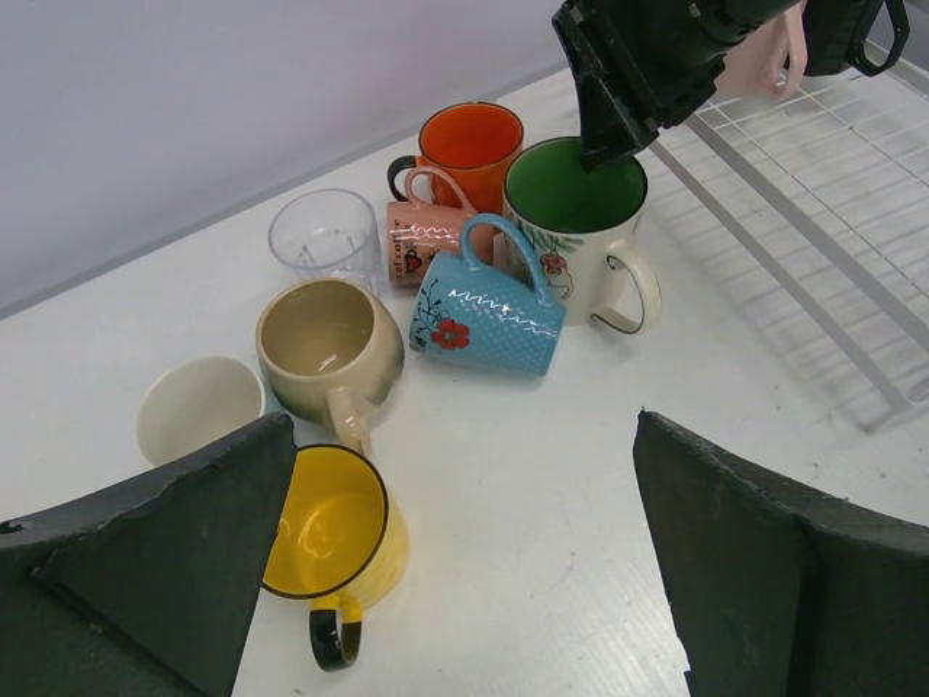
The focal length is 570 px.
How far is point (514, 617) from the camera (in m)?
0.36
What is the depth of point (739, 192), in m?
0.54
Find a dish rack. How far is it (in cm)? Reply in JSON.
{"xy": [815, 177], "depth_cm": 53.8}
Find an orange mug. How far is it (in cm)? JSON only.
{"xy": [472, 138], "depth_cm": 52.1}
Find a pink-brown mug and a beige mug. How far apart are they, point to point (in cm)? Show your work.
Pink-brown mug: pixel (424, 228), depth ≈ 45.7 cm
Beige mug: pixel (327, 340), depth ≈ 43.1 cm
Offset in the image plane ≈ 11.5 cm
Depth offset = 45.7 - 43.1 = 2.6 cm
Distance = √(offset in the image plane² + depth offset²) = √(11.5² + 2.6²) = 11.8 cm
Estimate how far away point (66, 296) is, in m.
0.54
